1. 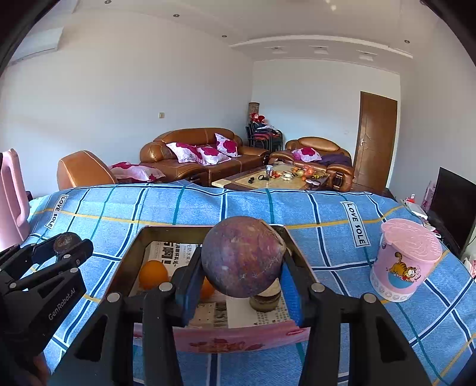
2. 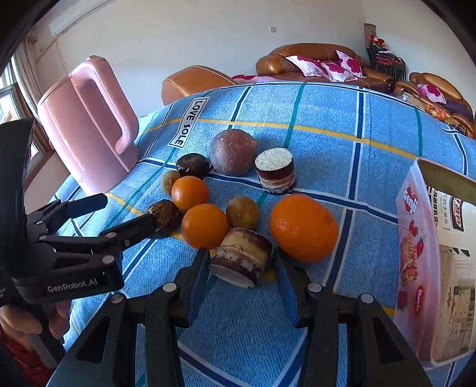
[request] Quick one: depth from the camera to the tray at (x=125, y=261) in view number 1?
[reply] Approx. 16.8 centimetres.
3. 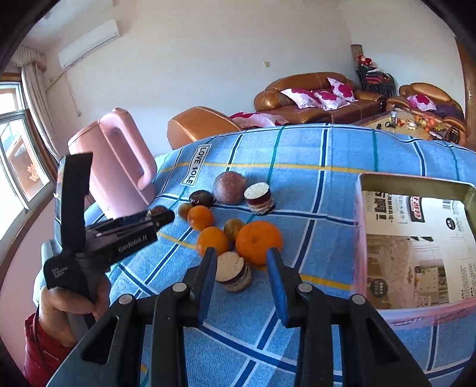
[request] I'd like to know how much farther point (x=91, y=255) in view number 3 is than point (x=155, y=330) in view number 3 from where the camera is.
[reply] Approx. 5.2 centimetres.
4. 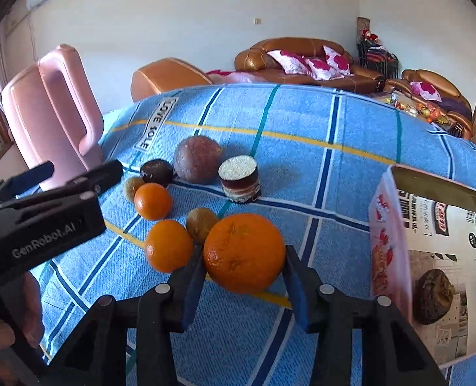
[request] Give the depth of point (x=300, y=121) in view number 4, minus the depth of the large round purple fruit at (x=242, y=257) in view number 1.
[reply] 11.4 centimetres.
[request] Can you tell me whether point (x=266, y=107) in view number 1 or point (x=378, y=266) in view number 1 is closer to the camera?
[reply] Point (x=378, y=266) in view number 1.
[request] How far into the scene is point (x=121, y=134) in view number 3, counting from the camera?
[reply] Approx. 29.2 centimetres.
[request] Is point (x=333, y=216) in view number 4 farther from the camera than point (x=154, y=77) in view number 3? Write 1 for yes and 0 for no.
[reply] 0
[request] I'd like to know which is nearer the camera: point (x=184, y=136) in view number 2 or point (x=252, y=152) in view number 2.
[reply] Point (x=252, y=152) in view number 2.
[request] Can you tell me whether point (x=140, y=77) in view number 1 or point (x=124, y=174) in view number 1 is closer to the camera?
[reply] Point (x=124, y=174) in view number 1.
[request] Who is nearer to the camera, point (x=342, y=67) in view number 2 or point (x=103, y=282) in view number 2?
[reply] Point (x=103, y=282) in view number 2.
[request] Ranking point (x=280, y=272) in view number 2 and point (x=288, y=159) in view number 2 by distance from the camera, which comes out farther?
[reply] Point (x=288, y=159) in view number 2.
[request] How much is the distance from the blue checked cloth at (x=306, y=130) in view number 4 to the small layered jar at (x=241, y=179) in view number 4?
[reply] Approx. 10.0 centimetres.
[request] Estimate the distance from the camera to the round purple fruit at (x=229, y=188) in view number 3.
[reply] Approx. 24.5 centimetres.
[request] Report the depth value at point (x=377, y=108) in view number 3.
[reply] Approx. 194.6 centimetres.
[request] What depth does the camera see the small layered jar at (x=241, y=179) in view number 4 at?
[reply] Approx. 16.0 centimetres.
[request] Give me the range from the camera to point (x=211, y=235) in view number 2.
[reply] Approx. 12.6 centimetres.
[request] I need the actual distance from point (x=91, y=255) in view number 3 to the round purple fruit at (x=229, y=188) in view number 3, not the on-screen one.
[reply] Approx. 18.5 centimetres.
